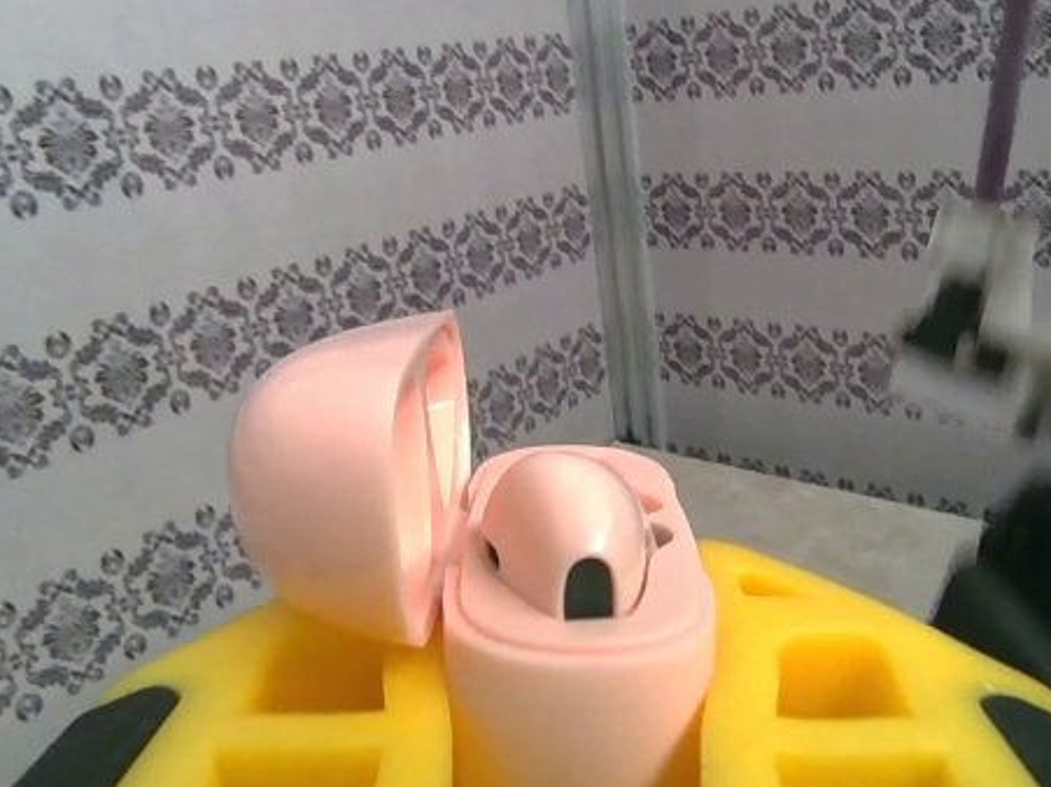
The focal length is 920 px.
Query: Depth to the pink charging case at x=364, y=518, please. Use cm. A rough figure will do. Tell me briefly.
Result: The z-distance from the camera to the pink charging case at x=364, y=518 is 6 centimeters.
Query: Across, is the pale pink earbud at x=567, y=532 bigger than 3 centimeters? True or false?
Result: false
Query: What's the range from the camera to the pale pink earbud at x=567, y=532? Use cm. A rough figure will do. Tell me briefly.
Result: The distance from the camera to the pale pink earbud at x=567, y=532 is 7 centimeters.
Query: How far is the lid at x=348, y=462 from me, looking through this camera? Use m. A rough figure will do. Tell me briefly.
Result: The lid at x=348, y=462 lies at roughly 0.06 meters from the camera.
